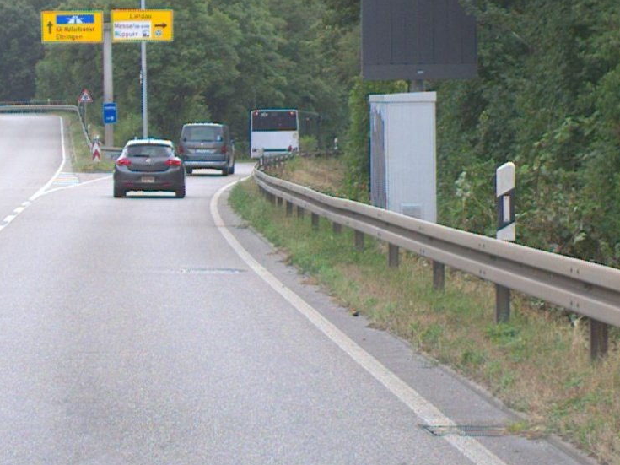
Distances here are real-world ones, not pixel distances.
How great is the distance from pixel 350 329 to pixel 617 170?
1339 centimetres

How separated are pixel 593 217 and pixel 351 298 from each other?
743 cm

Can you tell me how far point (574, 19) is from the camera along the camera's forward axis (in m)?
39.4

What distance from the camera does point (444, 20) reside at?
42526 mm

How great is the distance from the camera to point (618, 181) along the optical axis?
3527 cm

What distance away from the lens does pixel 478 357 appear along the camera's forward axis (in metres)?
18.8

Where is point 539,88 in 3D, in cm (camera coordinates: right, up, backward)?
(372, 233, -4736)

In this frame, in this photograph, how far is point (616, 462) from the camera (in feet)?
43.5

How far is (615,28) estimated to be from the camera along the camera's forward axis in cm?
3850

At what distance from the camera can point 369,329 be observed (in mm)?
22401

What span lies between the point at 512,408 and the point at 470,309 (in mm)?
6066

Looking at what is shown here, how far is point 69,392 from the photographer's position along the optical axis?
16766mm

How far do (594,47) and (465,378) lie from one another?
2081cm

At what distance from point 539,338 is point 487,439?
15.4 feet

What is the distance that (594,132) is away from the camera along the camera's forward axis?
38.2 m

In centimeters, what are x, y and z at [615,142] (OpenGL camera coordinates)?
(406, 119, -3886)

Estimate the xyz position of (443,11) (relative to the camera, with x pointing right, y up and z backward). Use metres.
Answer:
(1.95, 3.22, -42.52)
